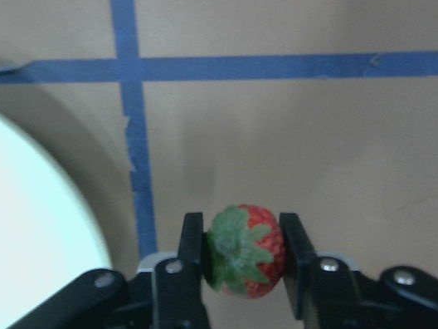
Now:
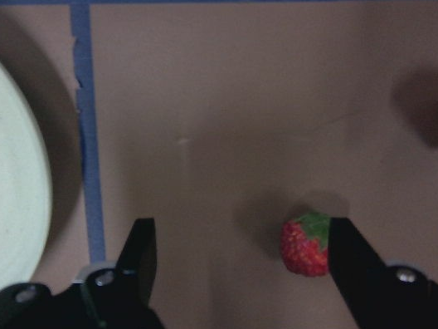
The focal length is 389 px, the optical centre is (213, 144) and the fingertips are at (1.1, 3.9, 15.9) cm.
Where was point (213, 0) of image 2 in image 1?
[285, 76]
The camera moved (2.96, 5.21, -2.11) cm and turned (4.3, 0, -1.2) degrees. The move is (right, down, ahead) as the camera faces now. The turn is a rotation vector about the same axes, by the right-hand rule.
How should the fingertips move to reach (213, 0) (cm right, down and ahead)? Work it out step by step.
Match in image 1: (285, 76)
Lens distortion: small
With the camera's turn undone = (285, 76) rotated by (-4.3, 0, 1.2) degrees = (285, 107)
Disparity in y = 107 − 0 = 107 px
Pixels from centre = 107 − 144 = -37 px
Depth = (focal length × move down − pixels from centre × move ahead) ÷ disparity = (389 × 5.21 − (-37) × (-2.11)) ÷ 107 = (2026.69 − 78.07) ÷ 107 = 1948.62 ÷ 107 = 18.2 cm
Right of the camera = (x − centre x) × depth ÷ focal length = (213 − 213) × 18.2 ÷ 389 = 0.0 cm
Down from the camera = (y − centre y) × depth ÷ focal length = (0 − 144) × 18.2 ÷ 389 = -6.7 cm
Offset = (right, down, depth) − fingertips = (0.0, -6.7, 18.2) − (1.1, 3.9, 15.9) = (-1.1, -10.6, 2.3) cm
Between the fingers? no
